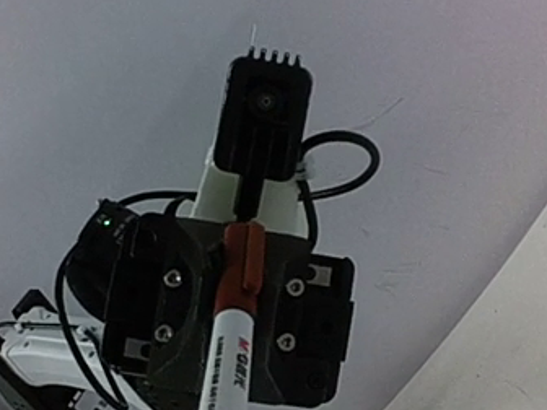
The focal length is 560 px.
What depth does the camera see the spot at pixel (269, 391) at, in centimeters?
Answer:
I'd estimate 21.2 cm.
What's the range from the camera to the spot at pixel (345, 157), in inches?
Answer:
Maybe 28.4 in.
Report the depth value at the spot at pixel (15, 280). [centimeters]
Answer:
Close to 71.3 cm.
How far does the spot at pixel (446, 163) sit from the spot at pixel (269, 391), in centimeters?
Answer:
58.4 cm
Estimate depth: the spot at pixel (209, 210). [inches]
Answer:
Roughly 9.7 in from the viewpoint.
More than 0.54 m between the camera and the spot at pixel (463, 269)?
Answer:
yes
